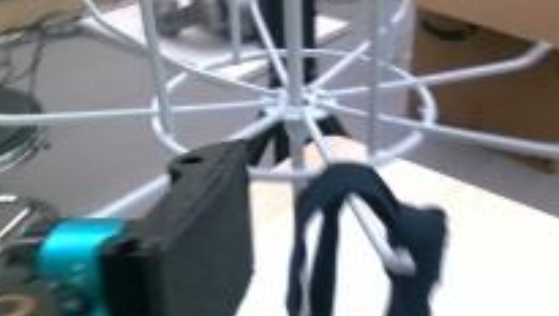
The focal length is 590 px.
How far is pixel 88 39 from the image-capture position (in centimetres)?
251.8

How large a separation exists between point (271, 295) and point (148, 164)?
1.38 m

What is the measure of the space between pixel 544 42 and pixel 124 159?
1.19 meters

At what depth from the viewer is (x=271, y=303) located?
41.0 centimetres

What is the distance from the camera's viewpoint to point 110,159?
177.0cm

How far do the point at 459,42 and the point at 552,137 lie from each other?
1.265 feet

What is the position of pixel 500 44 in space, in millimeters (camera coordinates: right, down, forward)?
(615, -317, 1571)

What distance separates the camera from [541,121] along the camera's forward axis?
1.60 meters

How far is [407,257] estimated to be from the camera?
0.561 ft

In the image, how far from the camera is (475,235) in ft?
1.59

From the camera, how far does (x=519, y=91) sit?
1.61 metres

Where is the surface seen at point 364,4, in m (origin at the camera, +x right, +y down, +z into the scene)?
(0.430, -0.773, 2.937)

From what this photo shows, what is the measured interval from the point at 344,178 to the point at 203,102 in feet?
6.25

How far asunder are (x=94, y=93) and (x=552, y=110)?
4.868 ft

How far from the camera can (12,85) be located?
222.1cm

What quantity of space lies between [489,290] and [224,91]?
176.3 centimetres

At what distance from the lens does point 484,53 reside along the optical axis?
1.62m

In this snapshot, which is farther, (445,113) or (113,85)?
(113,85)

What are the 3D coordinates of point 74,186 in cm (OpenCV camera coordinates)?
(-52.2, 7.5, 166.7)
